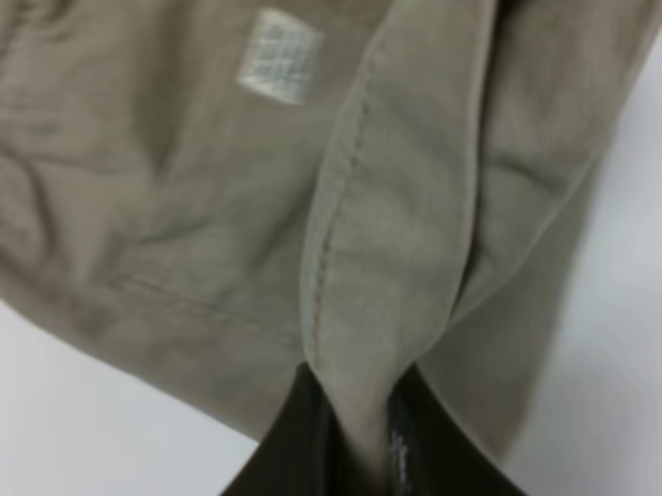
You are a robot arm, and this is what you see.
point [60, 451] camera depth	28.4 centimetres
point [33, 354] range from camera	27.4 centimetres
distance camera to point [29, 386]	27.7 centimetres
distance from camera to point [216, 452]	29.2 centimetres
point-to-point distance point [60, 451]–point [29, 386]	3.3 centimetres
